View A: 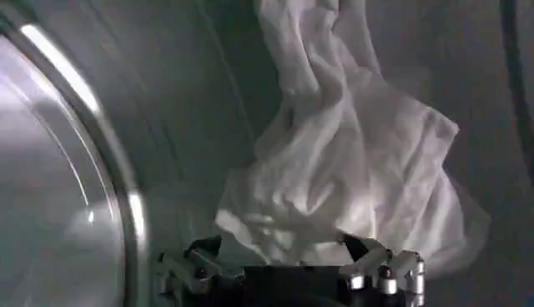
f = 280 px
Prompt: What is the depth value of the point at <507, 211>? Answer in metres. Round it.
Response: 0.25 m

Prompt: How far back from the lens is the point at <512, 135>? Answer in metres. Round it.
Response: 0.25 m

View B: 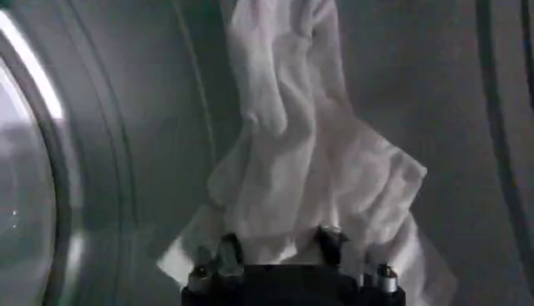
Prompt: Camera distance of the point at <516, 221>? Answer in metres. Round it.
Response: 0.21 m

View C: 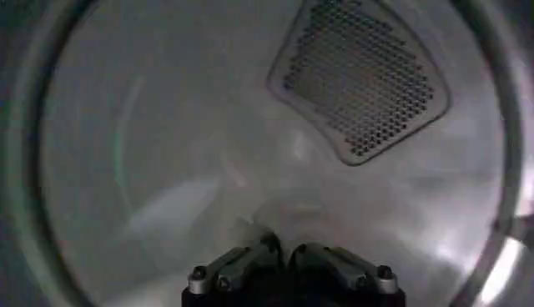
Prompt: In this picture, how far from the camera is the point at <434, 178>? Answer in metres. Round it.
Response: 0.15 m

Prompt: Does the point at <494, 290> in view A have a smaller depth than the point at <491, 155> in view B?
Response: No

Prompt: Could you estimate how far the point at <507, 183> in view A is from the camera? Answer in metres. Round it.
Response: 0.25 m

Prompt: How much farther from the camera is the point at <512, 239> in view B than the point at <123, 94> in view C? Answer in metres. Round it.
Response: 0.04 m

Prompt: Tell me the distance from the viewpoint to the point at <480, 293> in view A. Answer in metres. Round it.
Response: 0.26 m

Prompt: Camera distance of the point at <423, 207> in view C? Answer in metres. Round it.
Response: 0.15 m

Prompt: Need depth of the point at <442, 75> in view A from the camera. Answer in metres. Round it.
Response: 0.25 m

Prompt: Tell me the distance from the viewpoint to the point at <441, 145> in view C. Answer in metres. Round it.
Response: 0.15 m

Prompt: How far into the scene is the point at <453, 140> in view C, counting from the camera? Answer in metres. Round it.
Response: 0.15 m

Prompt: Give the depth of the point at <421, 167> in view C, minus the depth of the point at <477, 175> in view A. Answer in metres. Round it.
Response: -0.11 m

